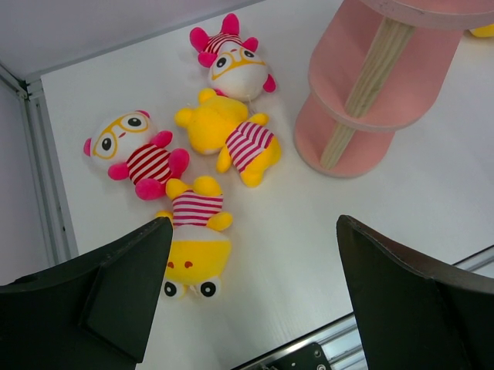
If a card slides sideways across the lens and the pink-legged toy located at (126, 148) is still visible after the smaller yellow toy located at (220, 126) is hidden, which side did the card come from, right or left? right
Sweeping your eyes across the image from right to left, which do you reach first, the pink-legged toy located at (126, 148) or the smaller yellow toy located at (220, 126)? the smaller yellow toy
